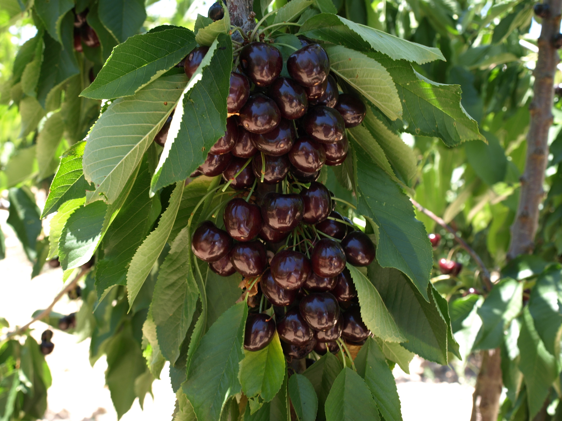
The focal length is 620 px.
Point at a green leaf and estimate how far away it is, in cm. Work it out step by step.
Location: (200, 111)
Edge pixels: (154, 191), (228, 37)
Size in pixels = sqrt((228 - 154)^2 + (191 - 37)^2) = 171 px
Physical size ≈ 9.8 cm
Depth = focal length * physical size / size in pixels = 620 * 9.8 / 171 = 35.5 cm
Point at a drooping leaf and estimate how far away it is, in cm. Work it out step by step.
Location: (129, 138)
Edge pixels: (88, 201), (174, 74)
Size in pixels = sqrt((174 - 88)^2 + (201 - 74)^2) = 153 px
Physical size ≈ 9.1 cm
Depth = focal length * physical size / size in pixels = 620 * 9.1 / 153 = 36.9 cm
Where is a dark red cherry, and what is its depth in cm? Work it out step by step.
Location: (261, 63)
Edge pixels: (246, 45), (275, 79)
Size in pixels = sqrt((275 - 246)^2 + (79 - 45)^2) = 45 px
Physical size ≈ 2.8 cm
Depth = focal length * physical size / size in pixels = 620 * 2.8 / 45 = 38.6 cm
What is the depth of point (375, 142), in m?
0.447
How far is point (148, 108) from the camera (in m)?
0.372
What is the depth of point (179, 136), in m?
0.347
